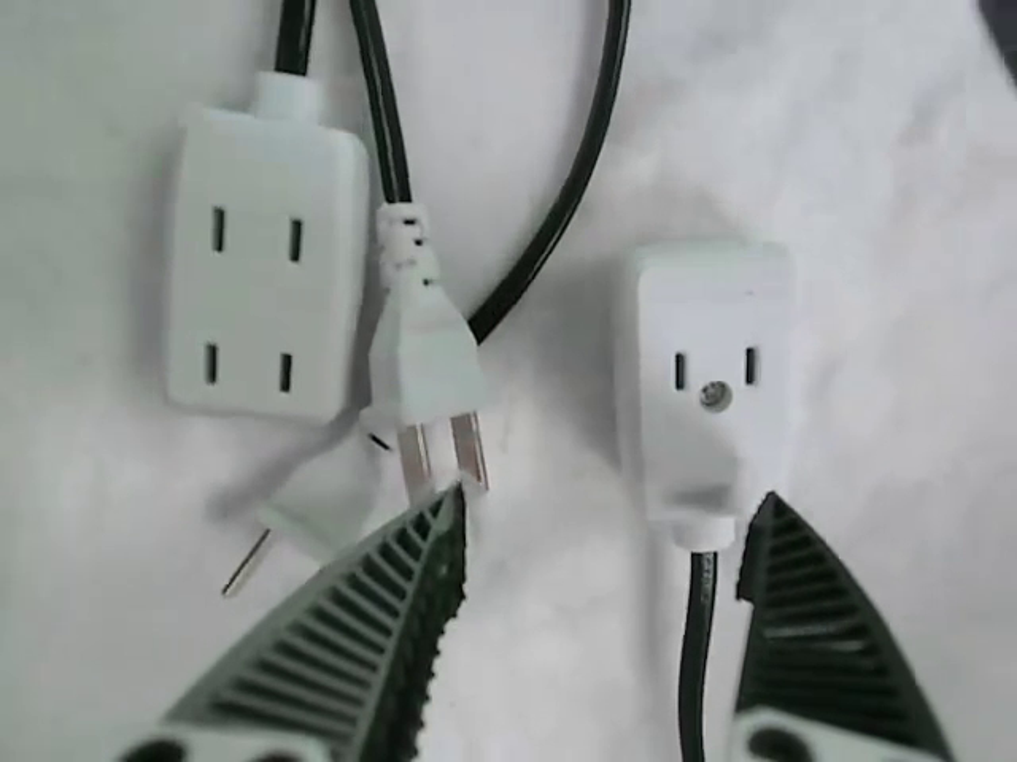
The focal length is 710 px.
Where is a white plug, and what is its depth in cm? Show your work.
Position in the image: (704, 305)
Endpoints: (704, 242), (704, 551)
Size in pixels = 551 - 242 = 309 px
Physical size: about 5.8 cm
Depth = focal length * physical size / size in pixels = 710 * 5.8 / 309 = 13.3 cm
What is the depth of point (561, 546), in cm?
15.2
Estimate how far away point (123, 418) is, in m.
0.143
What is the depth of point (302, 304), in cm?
12.1
